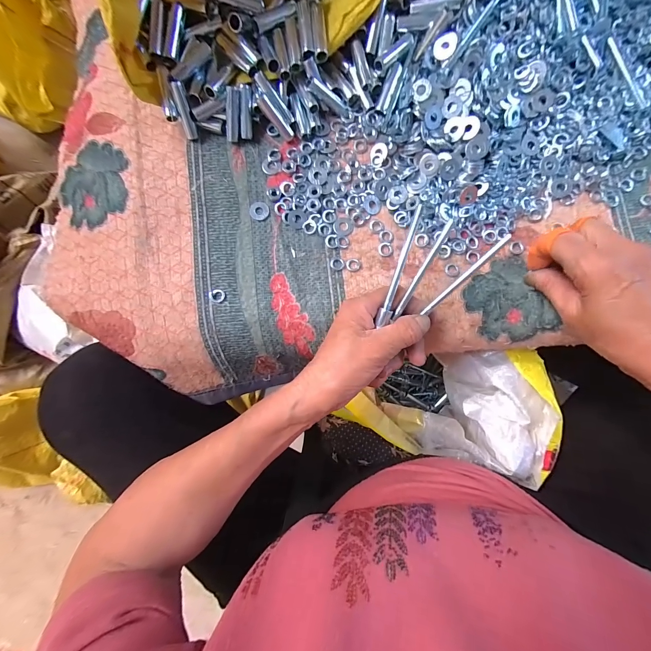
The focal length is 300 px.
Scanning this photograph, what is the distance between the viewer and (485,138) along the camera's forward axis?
0.286 m

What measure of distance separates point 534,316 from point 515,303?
0.022m

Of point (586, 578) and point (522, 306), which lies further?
point (522, 306)

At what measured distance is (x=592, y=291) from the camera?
8.67 inches

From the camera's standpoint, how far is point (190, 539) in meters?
0.241

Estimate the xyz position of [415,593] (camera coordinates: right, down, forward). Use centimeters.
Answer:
(5.7, 17.0, 18.9)

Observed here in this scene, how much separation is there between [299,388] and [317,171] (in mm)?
213

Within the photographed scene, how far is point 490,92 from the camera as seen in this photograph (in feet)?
0.903

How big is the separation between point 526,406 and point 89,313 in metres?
0.472

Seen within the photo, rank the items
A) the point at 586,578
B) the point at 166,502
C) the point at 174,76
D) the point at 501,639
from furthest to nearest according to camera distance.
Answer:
the point at 174,76, the point at 166,502, the point at 586,578, the point at 501,639

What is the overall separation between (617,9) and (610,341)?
12.39 inches

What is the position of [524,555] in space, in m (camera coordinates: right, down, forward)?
(0.134, 0.154, 0.201)

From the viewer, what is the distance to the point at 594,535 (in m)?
0.346

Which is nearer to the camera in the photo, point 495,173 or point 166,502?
point 166,502

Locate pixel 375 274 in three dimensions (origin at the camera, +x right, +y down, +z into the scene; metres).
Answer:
(0.048, -0.049, 0.291)

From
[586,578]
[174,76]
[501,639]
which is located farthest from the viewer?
[174,76]

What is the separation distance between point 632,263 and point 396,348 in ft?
0.571

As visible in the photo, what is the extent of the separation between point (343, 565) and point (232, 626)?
74 millimetres

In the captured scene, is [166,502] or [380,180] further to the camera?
[380,180]

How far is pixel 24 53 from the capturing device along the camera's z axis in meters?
0.444

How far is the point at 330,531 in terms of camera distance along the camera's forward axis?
23.0 cm

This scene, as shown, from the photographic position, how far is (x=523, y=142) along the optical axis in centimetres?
28.8

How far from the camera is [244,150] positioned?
0.297 metres
